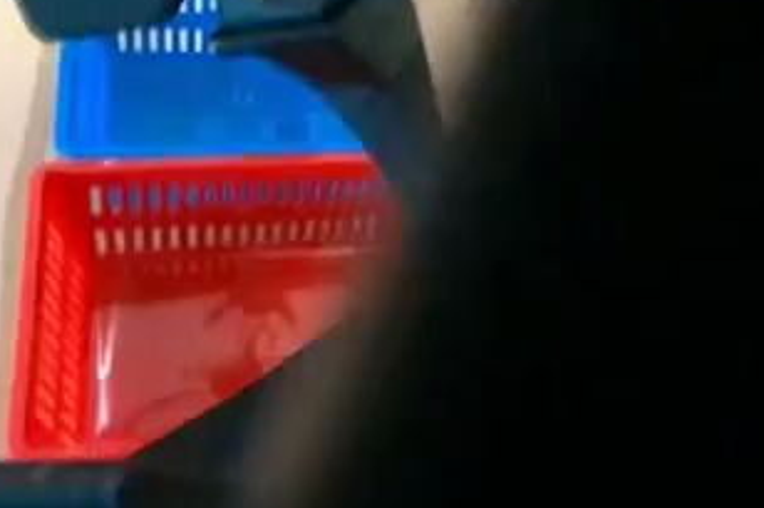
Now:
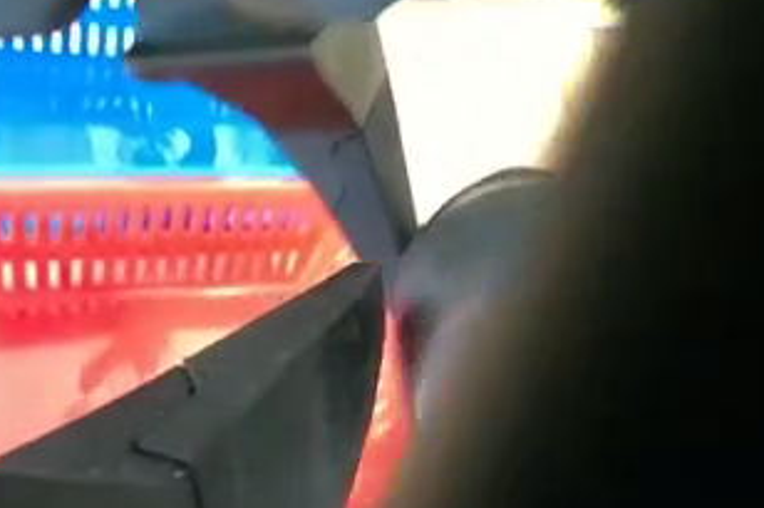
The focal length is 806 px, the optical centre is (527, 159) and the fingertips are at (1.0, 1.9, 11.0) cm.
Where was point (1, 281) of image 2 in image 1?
[133, 244]
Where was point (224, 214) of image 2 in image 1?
[311, 184]
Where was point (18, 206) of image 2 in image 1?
[145, 180]
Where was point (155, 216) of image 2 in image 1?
[254, 187]
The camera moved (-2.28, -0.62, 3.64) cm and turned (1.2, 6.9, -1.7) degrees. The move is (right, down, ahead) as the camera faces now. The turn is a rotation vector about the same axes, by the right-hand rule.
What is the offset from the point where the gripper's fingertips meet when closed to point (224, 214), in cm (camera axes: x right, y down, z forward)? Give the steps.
Same point in image 1: (311, 184)
Lens distortion: small
Corrected for the turn = (311, 184) rotated by (-1.2, -6.9, 1.7) degrees = (202, 194)
Disparity in x = 202 - 224 = -22 px
Pixels from centre = 202 - 527 = -325 px
Depth = (focal length * move right - pixels from centre * move ahead) / disparity = (806 * (-2.28) - (-325) * 3.64) / (-22) = (-1837.68 - (-1183)) / (-22) = -654.68 / (-22) = 29.8 cm
Right of the camera = (x - centre x) * depth / focal length = (224 - 527) * 29.8 / 806 = -11.2 cm
Down from the camera = (y - centre y) * depth / focal length = (214 - 159) * 29.8 / 806 = 2.0 cm
From the fingertips = (right, down, depth) - fingertips = (-11.2, 2.0, 29.8) - (1.0, 1.9, 11.0) = (-12.2, 0.1, 18.8) cm
Between the fingers? no
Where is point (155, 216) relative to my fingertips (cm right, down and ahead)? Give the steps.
Same point in image 1: (254, 187)
Lens distortion: small, but the point shifts too little to triangulate reliably
Depth: about 29.3 cm
Right of the camera = (x - centre x) * depth / focal length = (155 - 527) * 29.3 / 806 = -13.5 cm
Down from the camera = (y - centre y) * depth / focal length = (216 - 159) * 29.3 / 806 = 2.1 cm
From the fingertips = (right, down, depth) - fingertips = (-13.5, 2.1, 29.3) - (1.0, 1.9, 11.0) = (-14.5, 0.2, 18.3) cm
Between the fingers? no
